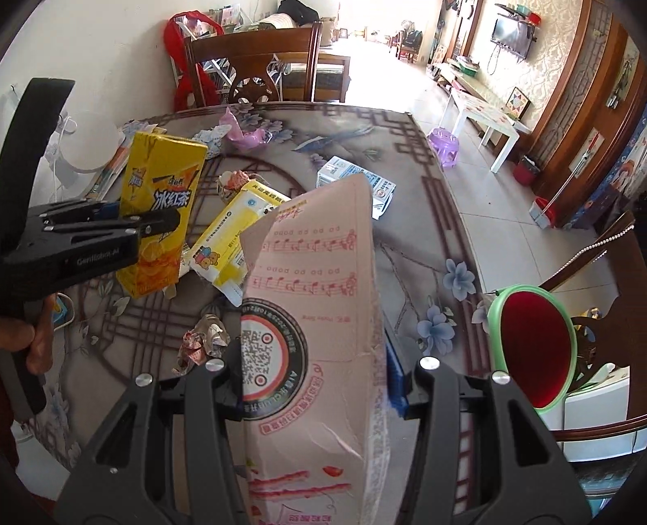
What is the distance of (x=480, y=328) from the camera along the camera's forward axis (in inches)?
11.23

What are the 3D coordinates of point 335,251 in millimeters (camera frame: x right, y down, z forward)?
(4, -4, 91)

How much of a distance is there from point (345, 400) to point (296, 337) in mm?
27

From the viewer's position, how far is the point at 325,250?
0.301 ft

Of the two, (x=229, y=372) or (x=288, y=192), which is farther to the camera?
(x=288, y=192)

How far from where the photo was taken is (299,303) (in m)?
0.086

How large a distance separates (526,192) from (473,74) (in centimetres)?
199.4

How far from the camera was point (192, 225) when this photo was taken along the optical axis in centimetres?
34.3

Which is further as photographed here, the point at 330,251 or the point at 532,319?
the point at 532,319

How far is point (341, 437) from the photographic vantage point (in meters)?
0.063

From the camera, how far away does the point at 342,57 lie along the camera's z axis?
1.378 m

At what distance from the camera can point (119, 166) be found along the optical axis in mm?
392

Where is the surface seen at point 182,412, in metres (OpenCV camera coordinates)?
(-0.047, 0.051, 0.064)

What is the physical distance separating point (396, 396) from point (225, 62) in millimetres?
1239

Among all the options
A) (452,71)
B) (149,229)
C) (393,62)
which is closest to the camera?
(149,229)

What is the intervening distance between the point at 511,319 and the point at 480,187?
1562 millimetres

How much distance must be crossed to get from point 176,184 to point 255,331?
0.138 metres

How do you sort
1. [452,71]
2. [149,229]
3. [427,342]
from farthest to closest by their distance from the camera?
[452,71] > [427,342] > [149,229]

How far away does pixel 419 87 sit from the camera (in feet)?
8.321

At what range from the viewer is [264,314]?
8.7 centimetres

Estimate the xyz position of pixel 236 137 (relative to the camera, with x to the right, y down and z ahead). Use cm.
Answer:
(-16.3, -23.3, 41.0)

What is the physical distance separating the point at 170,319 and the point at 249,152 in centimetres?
33.1

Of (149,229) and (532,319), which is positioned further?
(532,319)
